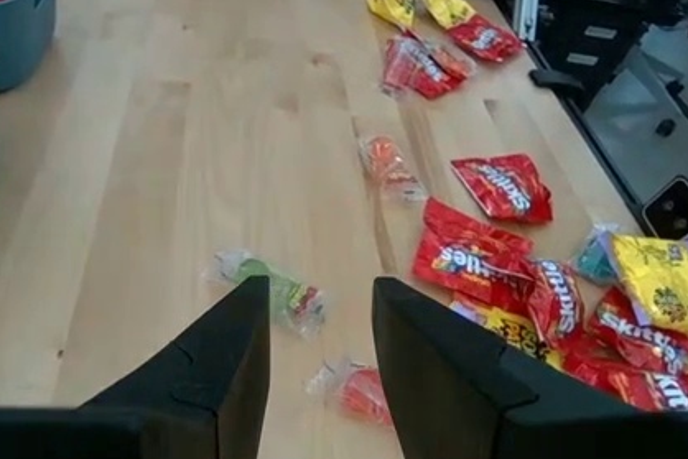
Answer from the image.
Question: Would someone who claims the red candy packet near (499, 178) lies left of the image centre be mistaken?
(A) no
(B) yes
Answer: (B) yes

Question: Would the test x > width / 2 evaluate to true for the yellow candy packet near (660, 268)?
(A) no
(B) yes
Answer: (B) yes

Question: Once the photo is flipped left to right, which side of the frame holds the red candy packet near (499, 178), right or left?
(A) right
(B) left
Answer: (B) left

